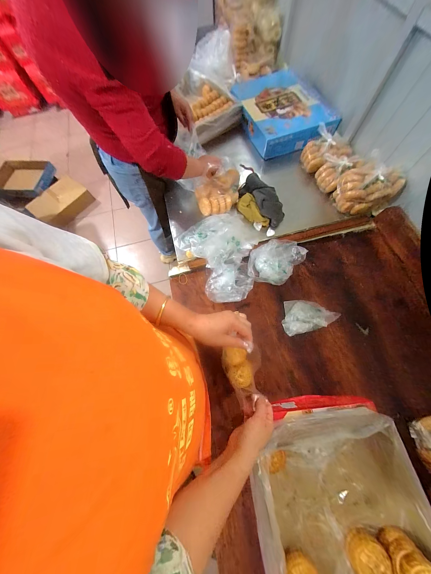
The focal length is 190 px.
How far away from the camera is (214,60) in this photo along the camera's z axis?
95.7 centimetres

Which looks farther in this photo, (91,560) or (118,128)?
(118,128)

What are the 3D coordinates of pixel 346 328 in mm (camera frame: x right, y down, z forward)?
(433, 138, 625)

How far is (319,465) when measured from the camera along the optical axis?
17.64 inches

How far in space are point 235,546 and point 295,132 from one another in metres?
1.352

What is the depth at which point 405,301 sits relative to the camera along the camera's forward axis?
0.622m

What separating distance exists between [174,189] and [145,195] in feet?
0.422

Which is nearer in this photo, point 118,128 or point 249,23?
point 118,128

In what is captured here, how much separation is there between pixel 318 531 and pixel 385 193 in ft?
2.991

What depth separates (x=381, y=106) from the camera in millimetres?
624

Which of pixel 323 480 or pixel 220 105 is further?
pixel 220 105

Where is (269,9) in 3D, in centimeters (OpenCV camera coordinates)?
(27.1, -139.3, 94.9)

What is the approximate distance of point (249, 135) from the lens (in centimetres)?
84.5

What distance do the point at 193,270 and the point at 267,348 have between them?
1.276 ft

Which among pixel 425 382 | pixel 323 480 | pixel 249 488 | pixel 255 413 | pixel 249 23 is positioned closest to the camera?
pixel 255 413

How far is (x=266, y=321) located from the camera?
0.659m

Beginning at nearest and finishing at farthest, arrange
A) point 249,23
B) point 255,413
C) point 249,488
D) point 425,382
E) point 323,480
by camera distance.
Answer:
point 255,413, point 323,480, point 249,488, point 425,382, point 249,23

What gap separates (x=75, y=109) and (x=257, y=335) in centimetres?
86.8

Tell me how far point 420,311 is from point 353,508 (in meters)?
0.567

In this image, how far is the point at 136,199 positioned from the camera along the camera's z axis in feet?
2.810

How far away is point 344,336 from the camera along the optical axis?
24.29 inches

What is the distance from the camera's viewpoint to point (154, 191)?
81.7cm

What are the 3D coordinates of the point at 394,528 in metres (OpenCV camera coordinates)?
(0.377, 0.508, 0.398)
